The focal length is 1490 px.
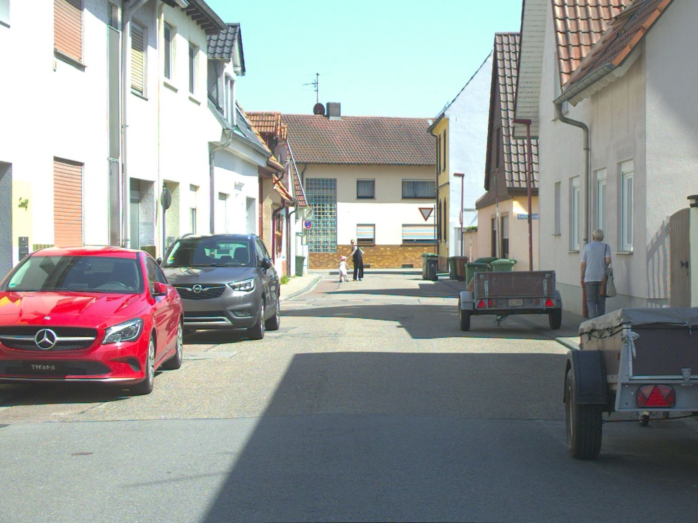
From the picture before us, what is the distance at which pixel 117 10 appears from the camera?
25132 millimetres

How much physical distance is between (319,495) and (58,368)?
579cm

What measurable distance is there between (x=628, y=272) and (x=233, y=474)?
1625 centimetres

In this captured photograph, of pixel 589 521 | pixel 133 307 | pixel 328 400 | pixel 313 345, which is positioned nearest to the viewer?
pixel 589 521

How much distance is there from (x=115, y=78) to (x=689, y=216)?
32.0ft

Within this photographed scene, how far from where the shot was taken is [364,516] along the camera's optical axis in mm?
8111

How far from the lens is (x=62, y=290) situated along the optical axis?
1637cm

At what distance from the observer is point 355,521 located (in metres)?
7.94

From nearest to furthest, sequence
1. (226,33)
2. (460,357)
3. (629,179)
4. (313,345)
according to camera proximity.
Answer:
(460,357)
(313,345)
(629,179)
(226,33)

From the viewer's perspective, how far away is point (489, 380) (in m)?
15.9

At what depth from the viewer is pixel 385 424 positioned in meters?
12.0

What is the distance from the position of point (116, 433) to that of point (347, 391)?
3331 mm

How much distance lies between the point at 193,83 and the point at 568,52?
321 inches

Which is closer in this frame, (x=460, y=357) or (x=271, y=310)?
(x=460, y=357)

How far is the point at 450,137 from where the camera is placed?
261 feet

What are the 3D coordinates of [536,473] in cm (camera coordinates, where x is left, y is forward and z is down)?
(-120, 953, 135)

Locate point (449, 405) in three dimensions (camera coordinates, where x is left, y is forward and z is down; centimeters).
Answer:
(-91, 1341, 129)

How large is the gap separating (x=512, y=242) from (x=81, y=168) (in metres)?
21.9

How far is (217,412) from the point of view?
43.2 ft

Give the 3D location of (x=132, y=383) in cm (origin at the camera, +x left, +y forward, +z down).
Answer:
(201, 1393, 112)

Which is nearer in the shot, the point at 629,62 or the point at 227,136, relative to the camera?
the point at 629,62

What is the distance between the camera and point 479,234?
61250mm
